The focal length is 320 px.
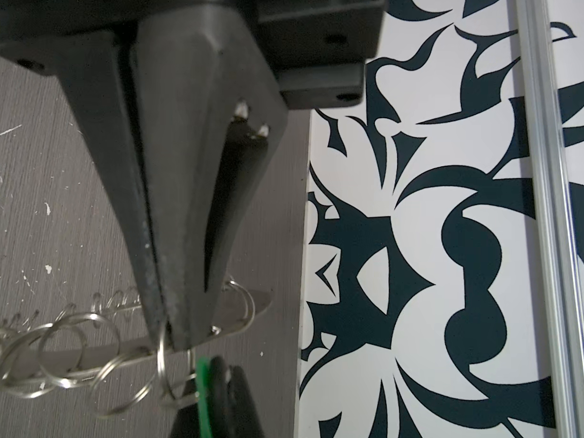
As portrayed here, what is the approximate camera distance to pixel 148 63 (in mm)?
61

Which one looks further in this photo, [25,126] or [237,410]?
[25,126]

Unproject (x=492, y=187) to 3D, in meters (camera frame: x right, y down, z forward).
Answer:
(0.303, -0.050, 0.592)

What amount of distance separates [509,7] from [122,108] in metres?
0.729

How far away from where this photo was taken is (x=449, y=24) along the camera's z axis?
26.25 inches

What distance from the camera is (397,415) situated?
630mm

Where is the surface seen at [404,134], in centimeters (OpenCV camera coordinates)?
(21.1, -15.9, 69.4)

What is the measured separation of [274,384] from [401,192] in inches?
17.11

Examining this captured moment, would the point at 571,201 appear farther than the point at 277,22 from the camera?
Yes

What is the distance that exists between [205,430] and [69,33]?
91mm

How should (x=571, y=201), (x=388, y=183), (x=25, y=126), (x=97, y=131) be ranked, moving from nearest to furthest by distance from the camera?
(x=97, y=131) → (x=25, y=126) → (x=571, y=201) → (x=388, y=183)

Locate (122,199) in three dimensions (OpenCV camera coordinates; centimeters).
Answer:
(-4.2, -0.4, 7.3)

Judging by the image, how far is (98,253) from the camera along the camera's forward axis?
0.419 m

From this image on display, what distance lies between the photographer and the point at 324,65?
0.100 m

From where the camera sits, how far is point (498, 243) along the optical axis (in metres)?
0.577

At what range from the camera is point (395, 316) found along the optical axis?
655 millimetres

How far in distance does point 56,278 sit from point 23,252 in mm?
53

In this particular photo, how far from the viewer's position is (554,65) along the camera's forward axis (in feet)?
1.830

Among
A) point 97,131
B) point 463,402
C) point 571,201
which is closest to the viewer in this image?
point 97,131

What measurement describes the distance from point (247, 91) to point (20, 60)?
0.068m

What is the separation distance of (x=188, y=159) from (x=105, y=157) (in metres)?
0.022

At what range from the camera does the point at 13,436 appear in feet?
1.103

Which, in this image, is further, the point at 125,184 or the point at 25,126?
the point at 25,126
